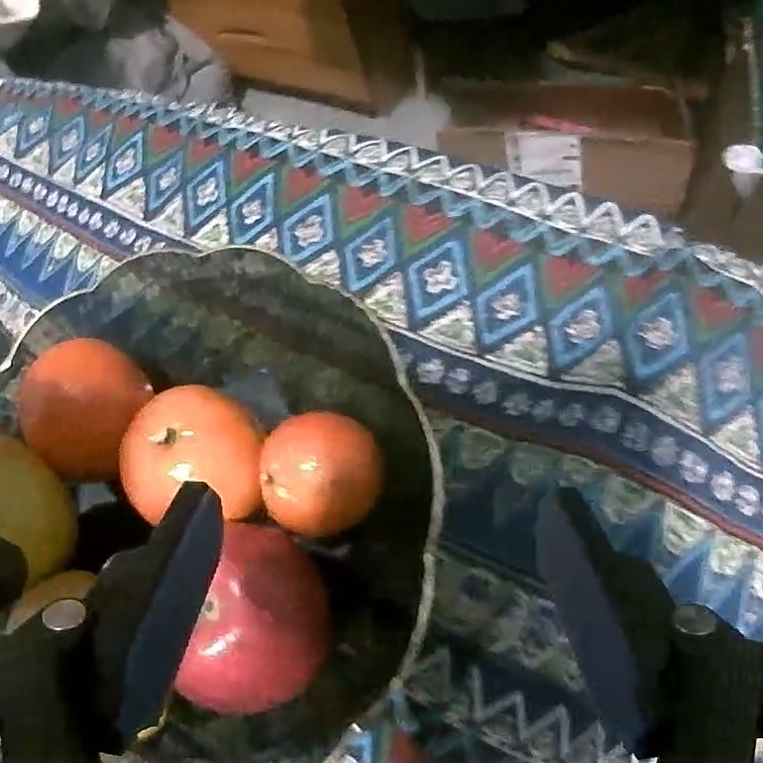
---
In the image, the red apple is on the left.
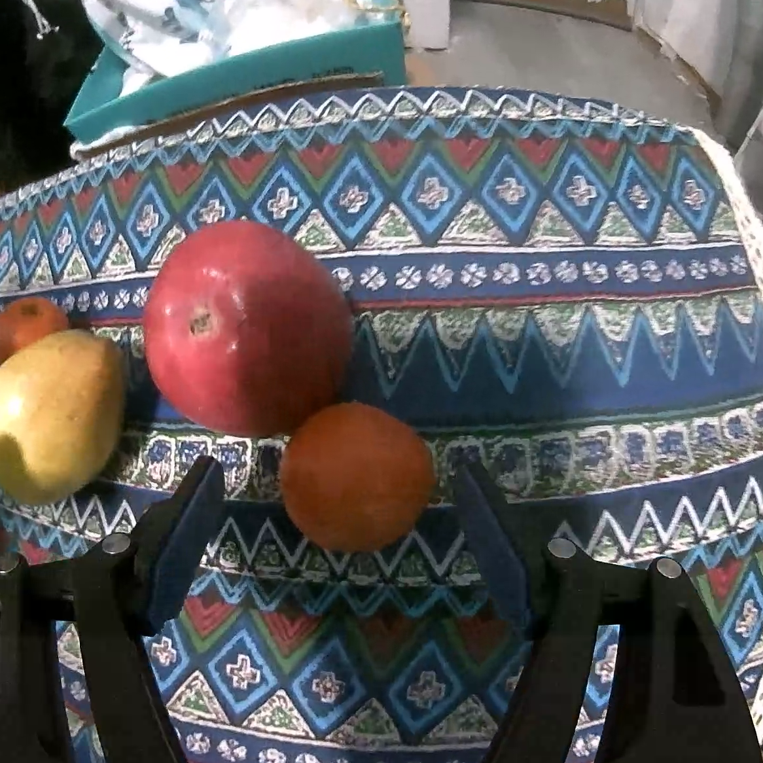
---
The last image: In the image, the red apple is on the left.
